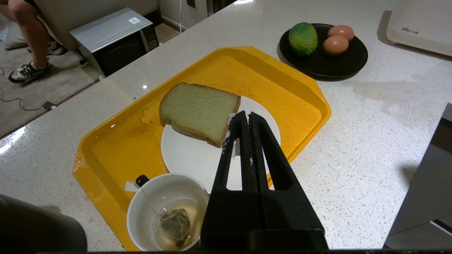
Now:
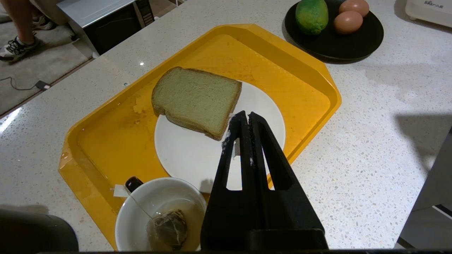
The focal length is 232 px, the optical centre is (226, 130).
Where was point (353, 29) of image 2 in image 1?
[340, 51]
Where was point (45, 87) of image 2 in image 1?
[52, 107]
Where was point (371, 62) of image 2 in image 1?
[358, 80]
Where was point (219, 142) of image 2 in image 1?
[220, 146]
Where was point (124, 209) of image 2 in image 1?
[134, 202]
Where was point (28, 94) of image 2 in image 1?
[35, 114]
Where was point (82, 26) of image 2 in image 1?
[91, 51]
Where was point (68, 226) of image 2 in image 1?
[78, 224]
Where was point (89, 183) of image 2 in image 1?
[100, 184]
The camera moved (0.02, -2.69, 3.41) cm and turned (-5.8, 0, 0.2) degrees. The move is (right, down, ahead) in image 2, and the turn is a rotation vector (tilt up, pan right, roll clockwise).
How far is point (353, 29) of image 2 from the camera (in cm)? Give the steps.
In image 1: (340, 51)
Lens distortion: small
Corrected for the turn = (340, 51) rotated by (5.8, 0, -0.2) degrees = (344, 23)
Shift in x = 344 - 353 = -9 px, too small to triangulate
Estimated depth ≈ 46.3 cm
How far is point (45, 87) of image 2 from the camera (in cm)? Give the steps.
In image 1: (52, 107)
Lens distortion: small
Corrected for the turn = (52, 107) rotated by (5.8, 0, -0.2) degrees = (49, 84)
Shift in x = 49 - 45 = 4 px, too small to triangulate
Estimated depth ≈ 142.8 cm
